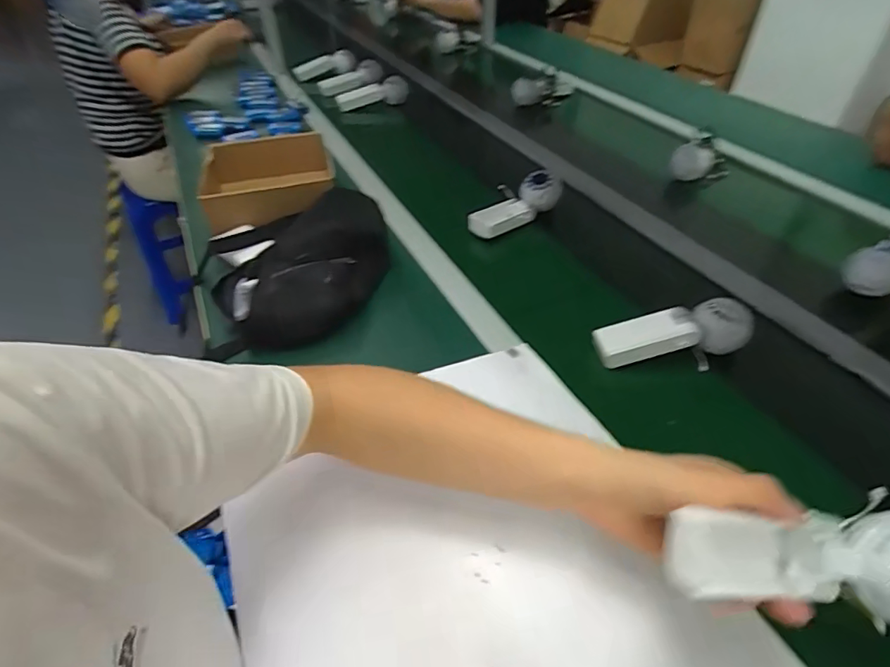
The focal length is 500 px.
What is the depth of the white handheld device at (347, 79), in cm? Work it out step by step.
Edge pixels: (318, 89), (381, 66)
True span ≈ 18.4 cm
Apparent span = √((381 − 318)² + (89 − 66)²) = 67 px
Distance from the camera = focal length × true span / apparent span = 500 × 18.4 / 67 = 137.3 cm
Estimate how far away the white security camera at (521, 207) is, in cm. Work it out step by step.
Edge pixels: (475, 235), (558, 179)
True span ≈ 15.8 cm
Apparent span = √((558 − 475)² + (235 − 179)²) = 100 px
Distance from the camera = focal length × true span / apparent span = 500 × 15.8 / 100 = 79.0 cm
